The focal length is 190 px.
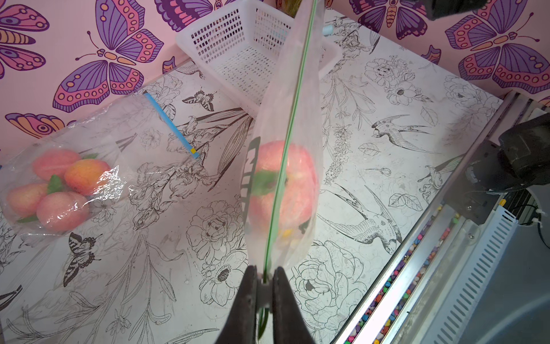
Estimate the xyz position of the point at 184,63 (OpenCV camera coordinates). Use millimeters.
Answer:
(-260, -317, 620)

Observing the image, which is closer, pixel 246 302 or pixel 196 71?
pixel 246 302

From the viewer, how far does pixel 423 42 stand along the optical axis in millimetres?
587

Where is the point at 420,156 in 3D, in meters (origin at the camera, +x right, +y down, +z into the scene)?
(0.355, -0.027, 0.442)

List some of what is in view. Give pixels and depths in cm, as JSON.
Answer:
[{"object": "spare peaches", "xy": [60, 210], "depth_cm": 34.7}, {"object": "crinkled wrap", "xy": [114, 179], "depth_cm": 43.4}]

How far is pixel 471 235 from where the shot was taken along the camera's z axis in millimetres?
365

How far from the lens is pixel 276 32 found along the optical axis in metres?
0.542

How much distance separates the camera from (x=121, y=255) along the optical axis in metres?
0.368

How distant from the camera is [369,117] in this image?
0.491 meters

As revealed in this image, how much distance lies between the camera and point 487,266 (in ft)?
1.127

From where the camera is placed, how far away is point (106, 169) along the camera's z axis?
0.412m

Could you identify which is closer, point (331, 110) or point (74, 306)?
point (74, 306)

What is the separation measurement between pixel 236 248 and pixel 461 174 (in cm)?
50.0

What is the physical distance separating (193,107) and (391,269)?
0.561 meters

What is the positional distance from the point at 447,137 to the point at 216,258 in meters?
0.584

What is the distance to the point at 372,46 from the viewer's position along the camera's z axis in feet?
2.005

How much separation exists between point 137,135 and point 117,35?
0.234 m

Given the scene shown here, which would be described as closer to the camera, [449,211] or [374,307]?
[374,307]
